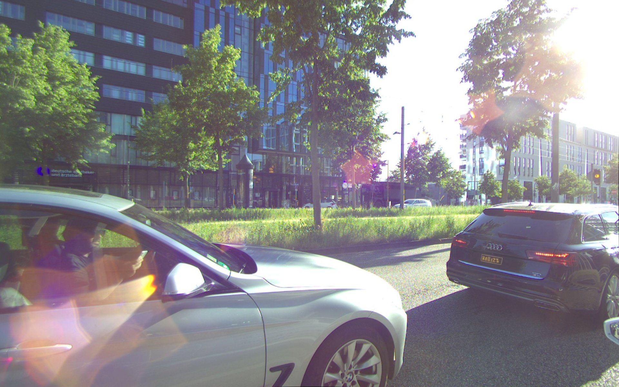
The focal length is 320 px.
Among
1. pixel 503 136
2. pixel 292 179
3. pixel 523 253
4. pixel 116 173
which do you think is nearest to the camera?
pixel 523 253

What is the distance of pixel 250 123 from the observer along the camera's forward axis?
19.1 metres

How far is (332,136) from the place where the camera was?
21.3 m

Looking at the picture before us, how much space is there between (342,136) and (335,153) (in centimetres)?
138

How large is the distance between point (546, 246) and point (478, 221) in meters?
0.97

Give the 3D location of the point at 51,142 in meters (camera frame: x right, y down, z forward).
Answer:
(-18.75, -3.67, 22.82)

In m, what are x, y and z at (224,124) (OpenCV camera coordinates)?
(-4.88, -3.83, 17.68)

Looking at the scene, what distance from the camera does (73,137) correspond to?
23530 mm

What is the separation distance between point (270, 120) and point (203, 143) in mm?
19958

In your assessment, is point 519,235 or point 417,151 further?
point 417,151

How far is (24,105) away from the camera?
47.9 feet

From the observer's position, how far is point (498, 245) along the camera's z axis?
13.5ft

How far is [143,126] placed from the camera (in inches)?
1040

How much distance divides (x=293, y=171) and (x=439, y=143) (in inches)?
1212

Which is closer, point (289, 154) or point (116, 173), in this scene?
point (116, 173)

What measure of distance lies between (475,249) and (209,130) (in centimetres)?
1635

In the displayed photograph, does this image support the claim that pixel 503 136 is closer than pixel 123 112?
Yes

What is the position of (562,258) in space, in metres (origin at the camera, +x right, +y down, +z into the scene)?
(2.93, 0.71, 3.72)

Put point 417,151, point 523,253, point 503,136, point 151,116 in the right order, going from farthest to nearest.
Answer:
point 417,151, point 151,116, point 503,136, point 523,253

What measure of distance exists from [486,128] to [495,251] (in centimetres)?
1113

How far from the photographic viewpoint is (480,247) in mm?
4399

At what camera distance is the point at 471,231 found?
15.2 feet

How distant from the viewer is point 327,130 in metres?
21.3
